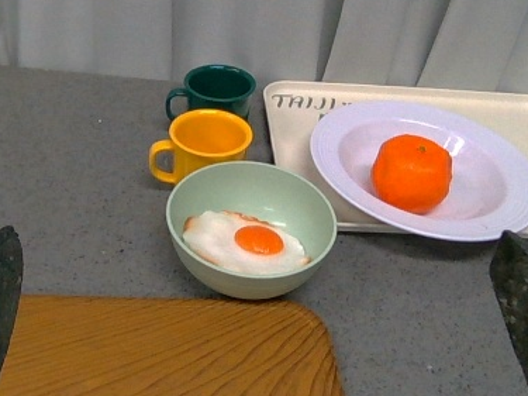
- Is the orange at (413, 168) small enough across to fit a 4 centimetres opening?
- no
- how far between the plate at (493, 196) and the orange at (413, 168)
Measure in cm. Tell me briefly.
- Somewhere around 11.2 centimetres.
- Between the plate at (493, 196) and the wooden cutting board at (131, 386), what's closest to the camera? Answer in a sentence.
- The wooden cutting board is closest.
